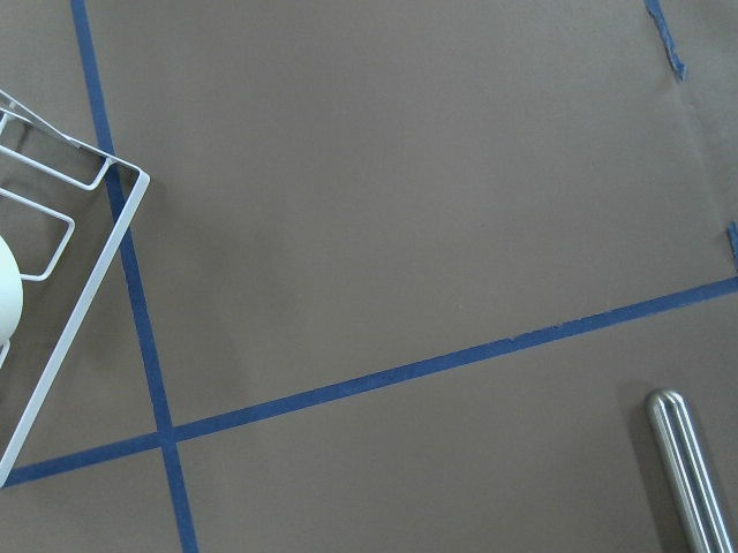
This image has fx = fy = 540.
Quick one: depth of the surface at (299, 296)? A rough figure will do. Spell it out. Three hundred thirty-four millimetres
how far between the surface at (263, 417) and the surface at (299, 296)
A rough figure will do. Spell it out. Seventy-seven millimetres
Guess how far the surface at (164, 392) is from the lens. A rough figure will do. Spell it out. Three hundred twenty-five millimetres
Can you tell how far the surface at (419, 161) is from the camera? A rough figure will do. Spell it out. Three hundred forty-six millimetres
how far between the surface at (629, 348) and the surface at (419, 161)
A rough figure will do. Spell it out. One hundred seventy-nine millimetres
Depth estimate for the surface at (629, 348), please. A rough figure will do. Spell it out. Three hundred forty-one millimetres
